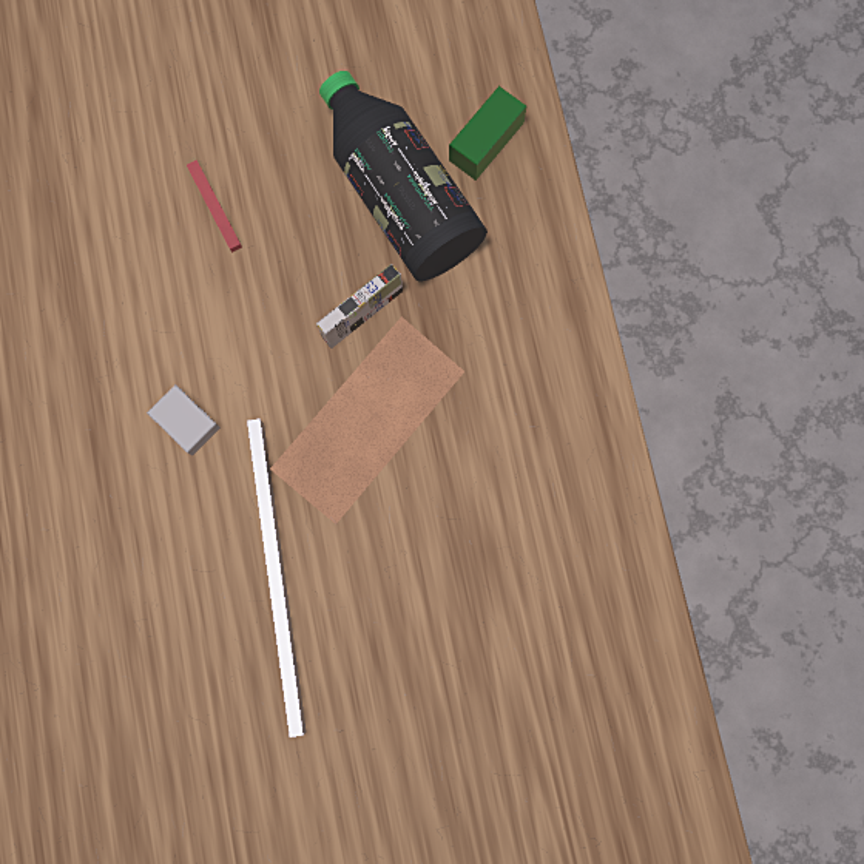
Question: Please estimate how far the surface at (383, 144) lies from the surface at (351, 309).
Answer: 5.1 inches.

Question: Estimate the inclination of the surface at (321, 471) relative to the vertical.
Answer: 78 deg.

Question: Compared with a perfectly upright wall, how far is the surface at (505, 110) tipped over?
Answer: 90 deg.

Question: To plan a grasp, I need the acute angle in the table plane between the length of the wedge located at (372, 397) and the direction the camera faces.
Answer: 43 deg.

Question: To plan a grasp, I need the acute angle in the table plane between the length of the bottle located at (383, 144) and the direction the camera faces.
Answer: 30 deg.

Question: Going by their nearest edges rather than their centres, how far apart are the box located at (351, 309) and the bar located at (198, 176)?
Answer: 4.1 inches.

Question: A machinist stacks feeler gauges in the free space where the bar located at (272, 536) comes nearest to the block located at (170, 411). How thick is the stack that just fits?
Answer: 1.0 inches.

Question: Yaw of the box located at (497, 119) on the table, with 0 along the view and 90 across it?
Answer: 42 deg.

